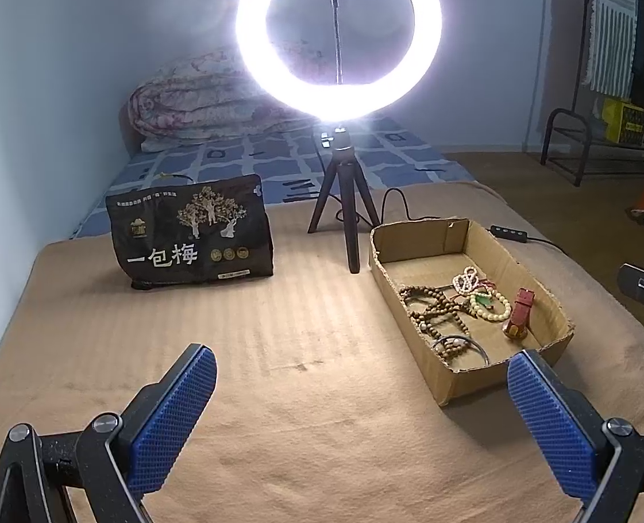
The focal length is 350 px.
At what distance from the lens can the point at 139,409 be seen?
0.262 ft

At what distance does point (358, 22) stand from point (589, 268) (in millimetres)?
1450

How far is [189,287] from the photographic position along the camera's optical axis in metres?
0.493

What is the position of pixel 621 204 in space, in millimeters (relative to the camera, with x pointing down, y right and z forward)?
(-290, 1565, 1348)

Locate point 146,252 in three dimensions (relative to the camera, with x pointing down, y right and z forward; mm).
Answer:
(-11, -254, 466)

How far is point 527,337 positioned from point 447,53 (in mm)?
1745

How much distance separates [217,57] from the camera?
100.0 cm

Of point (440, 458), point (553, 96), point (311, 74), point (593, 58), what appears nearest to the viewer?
point (440, 458)

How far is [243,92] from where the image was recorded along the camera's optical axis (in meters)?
1.077

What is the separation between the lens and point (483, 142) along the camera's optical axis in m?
1.913

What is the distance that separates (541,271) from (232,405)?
0.476 m

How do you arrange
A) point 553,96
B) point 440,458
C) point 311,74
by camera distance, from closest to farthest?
point 440,458
point 311,74
point 553,96

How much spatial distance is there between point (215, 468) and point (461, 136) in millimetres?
2053

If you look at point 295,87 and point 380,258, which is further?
point 380,258

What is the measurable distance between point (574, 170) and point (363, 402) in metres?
2.040

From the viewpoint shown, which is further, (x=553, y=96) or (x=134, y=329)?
(x=553, y=96)

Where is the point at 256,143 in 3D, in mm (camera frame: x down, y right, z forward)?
(-374, -216, 1082)

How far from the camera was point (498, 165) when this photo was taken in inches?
69.25

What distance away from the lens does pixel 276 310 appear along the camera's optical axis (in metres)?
0.451

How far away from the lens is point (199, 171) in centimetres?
90.6

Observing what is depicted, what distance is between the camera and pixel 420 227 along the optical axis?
0.497 m

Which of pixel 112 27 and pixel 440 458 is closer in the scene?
pixel 440 458

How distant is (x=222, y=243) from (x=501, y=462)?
1.402 feet
